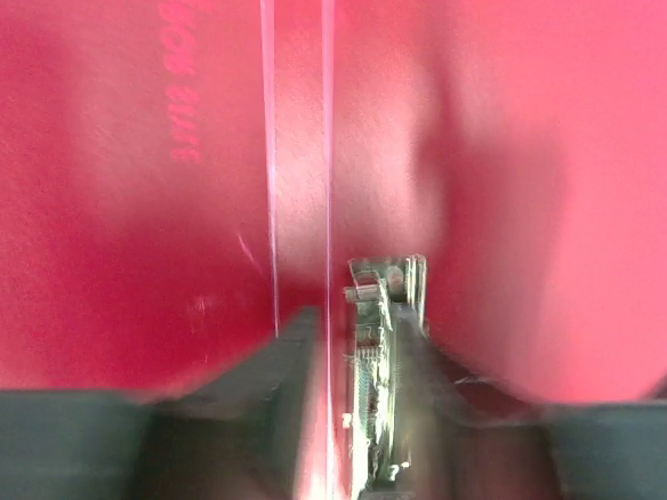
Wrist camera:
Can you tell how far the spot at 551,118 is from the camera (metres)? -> Approx. 0.157 metres
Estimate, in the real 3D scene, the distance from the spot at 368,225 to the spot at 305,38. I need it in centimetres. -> Approx. 5.8 centimetres
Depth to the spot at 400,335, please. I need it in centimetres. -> Approx. 11.7 centimetres
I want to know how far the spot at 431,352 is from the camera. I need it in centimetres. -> Approx. 10.0 centimetres
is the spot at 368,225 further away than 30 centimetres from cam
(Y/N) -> N
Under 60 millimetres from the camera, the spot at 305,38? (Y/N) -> N
